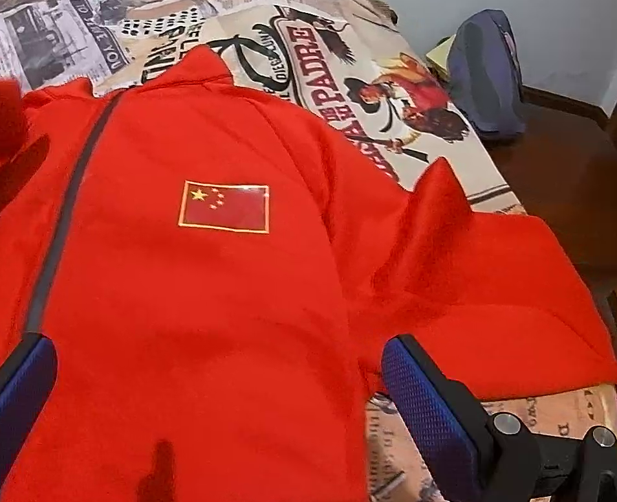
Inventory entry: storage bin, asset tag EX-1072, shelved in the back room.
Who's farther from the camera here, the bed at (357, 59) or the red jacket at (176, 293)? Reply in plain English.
The bed is further.
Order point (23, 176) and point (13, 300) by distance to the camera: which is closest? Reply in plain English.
The closer one is point (13, 300).
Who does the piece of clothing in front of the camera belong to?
I can't tell from the photo who owns it.
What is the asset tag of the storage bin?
The storage bin's asset tag is EX-1072.
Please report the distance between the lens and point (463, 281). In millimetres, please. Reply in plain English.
269 mm, roughly.
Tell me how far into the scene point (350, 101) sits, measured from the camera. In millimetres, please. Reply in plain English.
434 mm, roughly.
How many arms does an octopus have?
An octopus has eight arms.
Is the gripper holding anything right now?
Nothing that I can see
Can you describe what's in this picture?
A red zip-up jacket with a small flag on its chest is spread out on a printed cover, with gripper fingers at the lower edges and a dark bag in the background.
